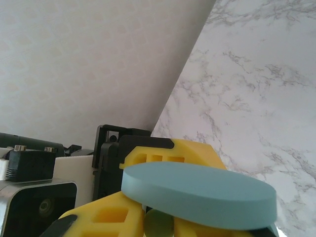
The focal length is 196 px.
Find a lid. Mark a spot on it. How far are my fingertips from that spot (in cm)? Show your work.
Where the fingertips would meet: pixel (158, 194), depth ~ 9.3 cm
Lid: pixel (197, 192), depth ~ 5.7 cm
Forward = object depth - fingertip depth = 5.7 - 9.3 = -3.6 cm
Right of the fingertips ~ 1.1 cm
Down from the fingertips ~ -1.4 cm
Straight-line distance = sqrt(forward**2 + right**2 + down**2) = sqrt((-3.6)**2 + 1.1**2 + (-1.4)**2) = 4.0 cm
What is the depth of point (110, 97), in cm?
67.1
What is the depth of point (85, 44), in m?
0.559
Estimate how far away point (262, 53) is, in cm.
44.1
